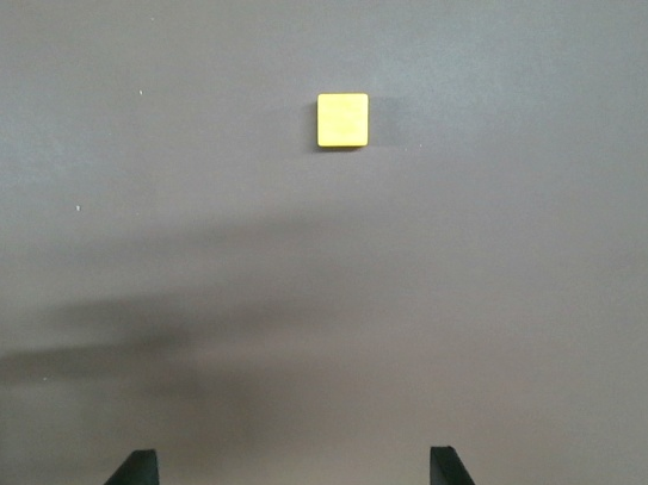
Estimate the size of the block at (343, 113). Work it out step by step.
True span: about 5.4 cm
Endpoints: (343, 93), (343, 149)
Apparent span = 149 - 93 = 56 px
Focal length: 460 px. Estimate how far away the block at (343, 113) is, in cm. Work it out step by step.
Distance from the camera = focal length * true span / apparent span = 460 * 5.4 / 56 = 44.4 cm
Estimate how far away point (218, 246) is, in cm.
54.9
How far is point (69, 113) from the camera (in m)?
0.511
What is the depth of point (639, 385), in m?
0.583
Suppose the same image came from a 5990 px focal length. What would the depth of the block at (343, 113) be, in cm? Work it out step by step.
Distance from the camera = focal length * true span / apparent span = 5990 * 5.4 / 56 = 577.6 cm
